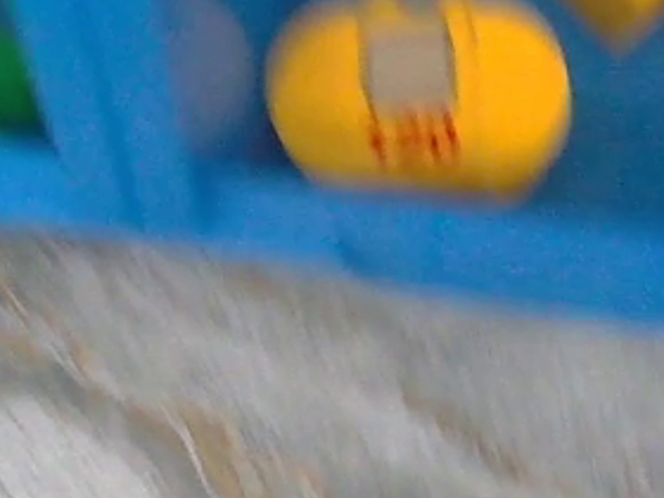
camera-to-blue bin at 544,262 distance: 168 mm
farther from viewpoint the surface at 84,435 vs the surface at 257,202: the surface at 84,435
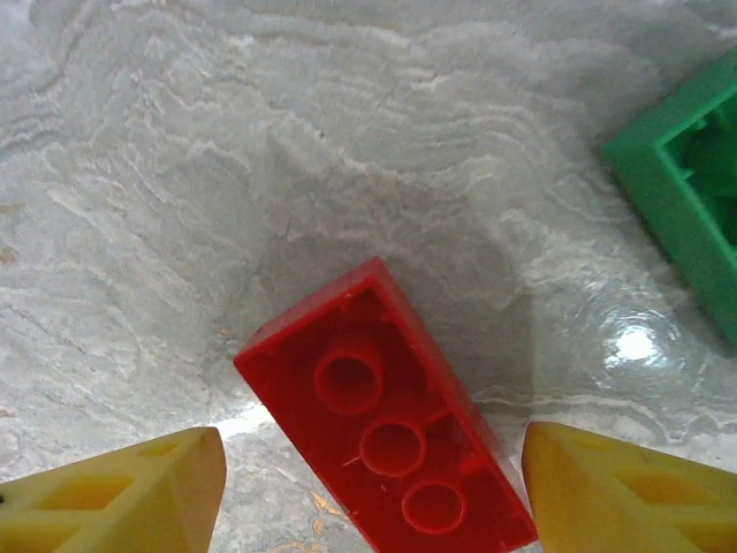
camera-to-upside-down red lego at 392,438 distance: 86 mm
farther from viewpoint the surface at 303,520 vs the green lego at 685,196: the surface at 303,520
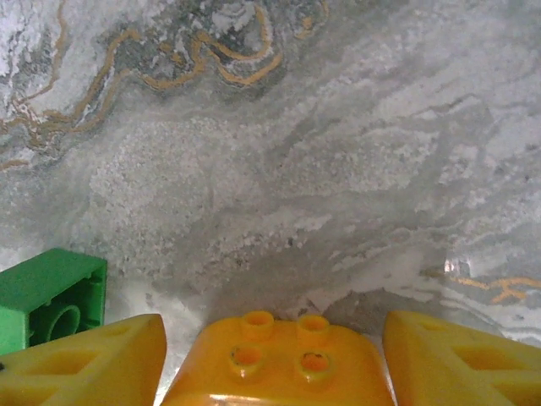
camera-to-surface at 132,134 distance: 95 mm
